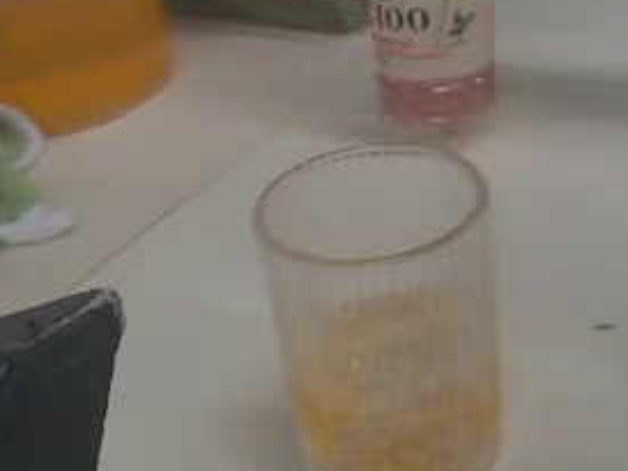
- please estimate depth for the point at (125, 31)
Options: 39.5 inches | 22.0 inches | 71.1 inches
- 22.0 inches
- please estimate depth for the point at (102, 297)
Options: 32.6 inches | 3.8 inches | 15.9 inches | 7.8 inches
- 3.8 inches
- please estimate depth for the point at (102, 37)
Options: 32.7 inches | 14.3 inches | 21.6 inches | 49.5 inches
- 21.6 inches
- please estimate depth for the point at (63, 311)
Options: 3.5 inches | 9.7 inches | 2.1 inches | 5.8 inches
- 3.5 inches
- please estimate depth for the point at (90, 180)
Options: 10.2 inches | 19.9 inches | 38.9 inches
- 19.9 inches
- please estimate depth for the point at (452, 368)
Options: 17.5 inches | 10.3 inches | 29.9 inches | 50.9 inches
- 10.3 inches
